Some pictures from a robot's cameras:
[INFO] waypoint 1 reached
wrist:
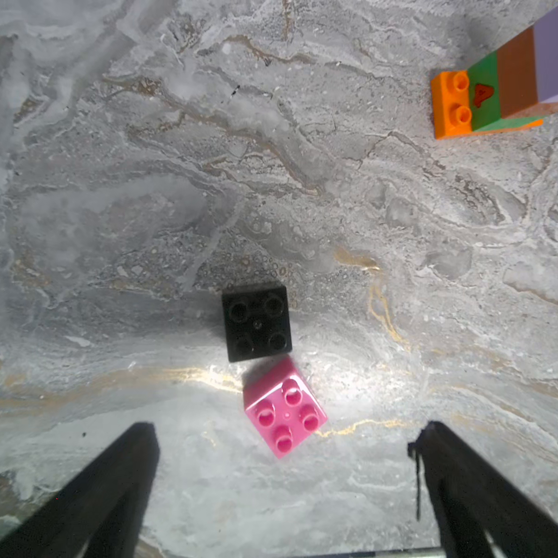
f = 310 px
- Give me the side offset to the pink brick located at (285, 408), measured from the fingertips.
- left 2 millimeters
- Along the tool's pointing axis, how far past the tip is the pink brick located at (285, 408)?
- 49 millimeters
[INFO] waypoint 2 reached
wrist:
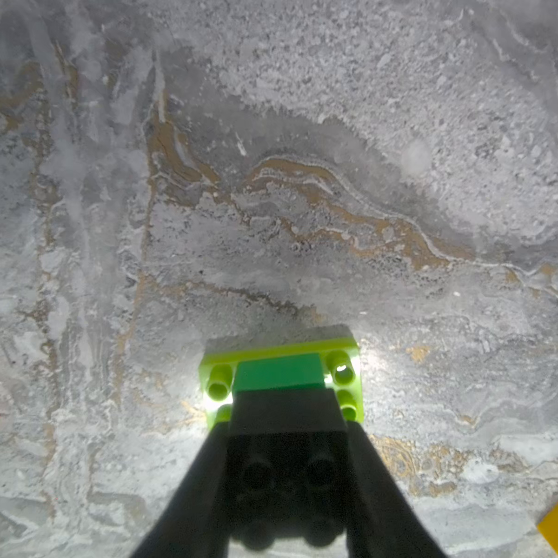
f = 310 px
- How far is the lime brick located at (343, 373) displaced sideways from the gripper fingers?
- right 20 millimeters
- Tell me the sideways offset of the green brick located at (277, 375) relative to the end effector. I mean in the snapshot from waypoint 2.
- left 4 millimeters
